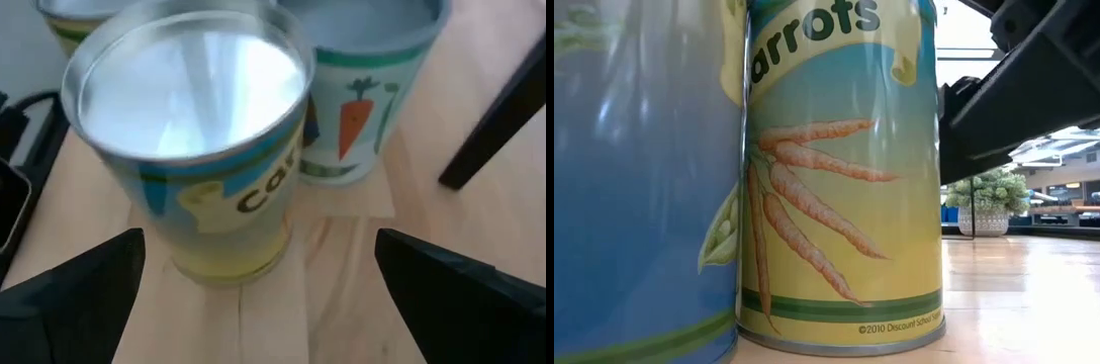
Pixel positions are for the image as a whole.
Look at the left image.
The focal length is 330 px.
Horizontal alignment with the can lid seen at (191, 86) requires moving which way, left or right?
left
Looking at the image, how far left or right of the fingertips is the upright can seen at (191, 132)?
left: 2.1 centimetres
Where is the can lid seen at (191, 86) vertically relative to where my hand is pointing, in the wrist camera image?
up: 4.9 centimetres
